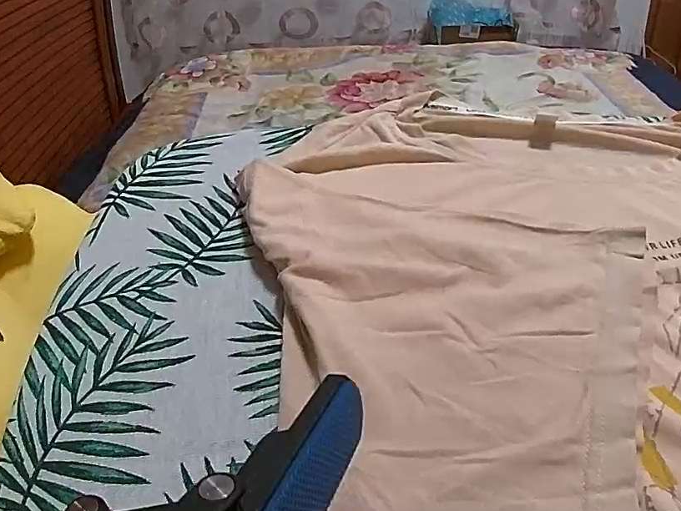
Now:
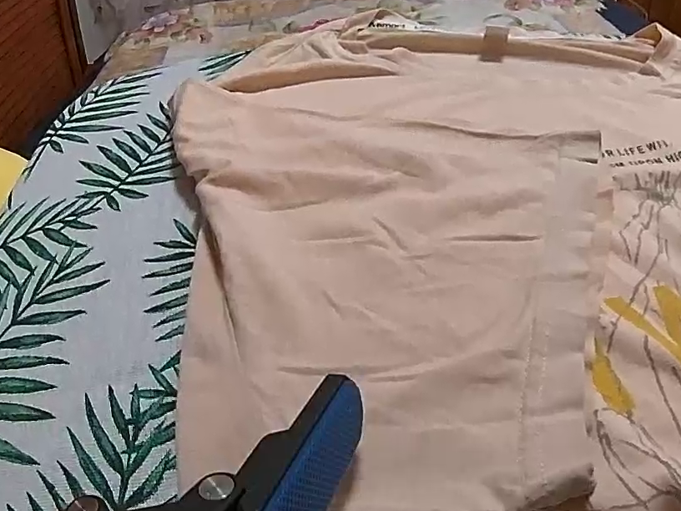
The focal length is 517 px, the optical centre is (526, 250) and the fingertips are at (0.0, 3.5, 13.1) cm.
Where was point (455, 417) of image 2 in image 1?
[527, 494]
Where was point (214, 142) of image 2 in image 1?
[286, 227]
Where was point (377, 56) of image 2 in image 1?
[433, 141]
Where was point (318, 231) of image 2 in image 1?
[395, 323]
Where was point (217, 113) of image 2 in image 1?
[287, 197]
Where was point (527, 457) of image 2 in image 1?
out of view
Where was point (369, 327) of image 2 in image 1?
[448, 415]
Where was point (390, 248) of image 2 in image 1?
[463, 342]
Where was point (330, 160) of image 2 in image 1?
[400, 253]
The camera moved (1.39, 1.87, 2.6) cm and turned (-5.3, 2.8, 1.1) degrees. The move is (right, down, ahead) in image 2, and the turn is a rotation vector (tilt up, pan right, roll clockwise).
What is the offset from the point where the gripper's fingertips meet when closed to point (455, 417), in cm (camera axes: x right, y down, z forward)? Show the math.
In image 1: (527, 494)
Lens distortion: too large to triangulate
Estimated depth ≈ 13.2 cm
Right of the camera ≈ -1.9 cm
Down from the camera ≈ 4.5 cm
From the fingertips = (right, down, depth) - fingertips = (-1.9, 4.5, 13.2) - (0.0, 3.5, 13.1) = (-1.9, 1.0, 0.1) cm
Would the fingertips close on that exact spot? maybe
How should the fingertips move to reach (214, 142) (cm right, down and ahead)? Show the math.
In image 1: (286, 227)
Lens distortion: too large to triangulate
Estimated depth ≈ 19.3 cm
Right of the camera ≈ -13.7 cm
Down from the camera ≈ -4.7 cm
From the fingertips = (right, down, depth) - fingertips = (-13.7, -4.7, 19.3) - (0.0, 3.5, 13.1) = (-13.7, -8.2, 6.2) cm
Would the fingertips close on that exact spot? no
